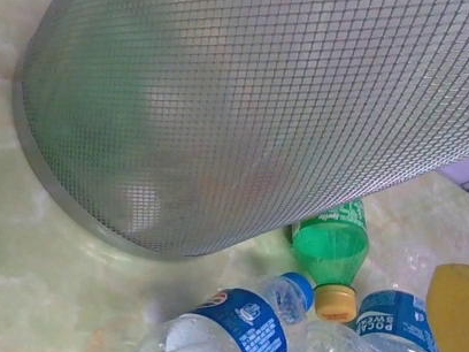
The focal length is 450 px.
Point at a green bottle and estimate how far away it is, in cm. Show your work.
Location: (331, 239)
Opposite edges: (303, 267), (364, 258)
Span in pixels = sqrt((364 - 303)^2 + (267 - 258)^2) = 62 px
True span: about 4.9 cm
Distance = focal length * true span / span in pixels = 450 * 4.9 / 62 = 35.6 cm
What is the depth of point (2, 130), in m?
0.273
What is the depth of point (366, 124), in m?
0.173
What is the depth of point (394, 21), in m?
0.137
